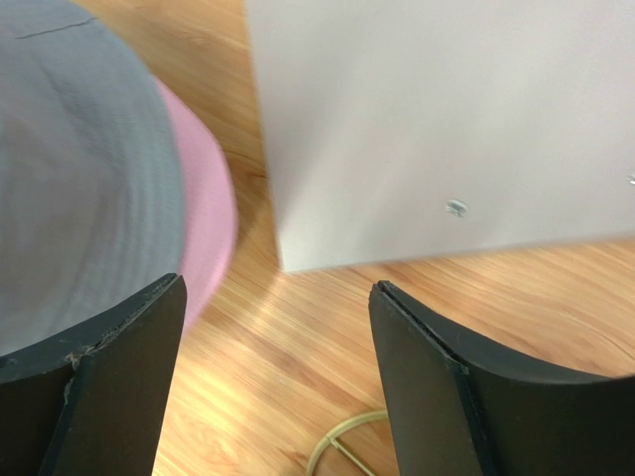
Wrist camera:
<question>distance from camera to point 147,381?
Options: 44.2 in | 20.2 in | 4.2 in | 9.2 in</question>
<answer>4.2 in</answer>
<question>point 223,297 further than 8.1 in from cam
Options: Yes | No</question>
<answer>Yes</answer>
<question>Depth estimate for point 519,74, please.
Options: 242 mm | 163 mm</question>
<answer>242 mm</answer>
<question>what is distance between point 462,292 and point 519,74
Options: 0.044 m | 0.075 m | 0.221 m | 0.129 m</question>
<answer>0.129 m</answer>
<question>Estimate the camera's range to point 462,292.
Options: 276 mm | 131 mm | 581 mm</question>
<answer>276 mm</answer>
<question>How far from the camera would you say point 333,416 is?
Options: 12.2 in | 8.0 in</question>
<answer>12.2 in</answer>
